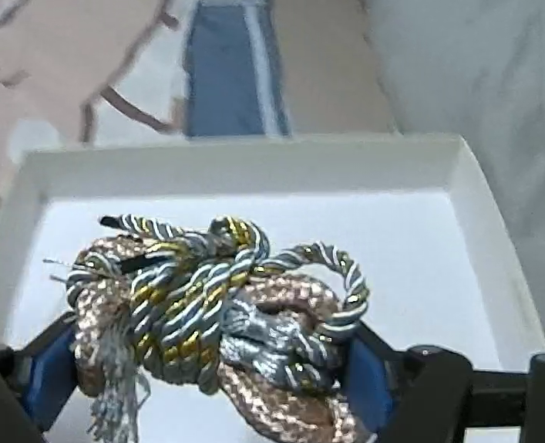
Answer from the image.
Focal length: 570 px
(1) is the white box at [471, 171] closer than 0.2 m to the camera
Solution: No.
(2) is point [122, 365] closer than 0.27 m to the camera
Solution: Yes.
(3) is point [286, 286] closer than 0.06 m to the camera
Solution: No.
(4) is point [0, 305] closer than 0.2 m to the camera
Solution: No.
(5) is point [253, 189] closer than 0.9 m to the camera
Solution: Yes.
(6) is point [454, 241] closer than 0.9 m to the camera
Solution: Yes.
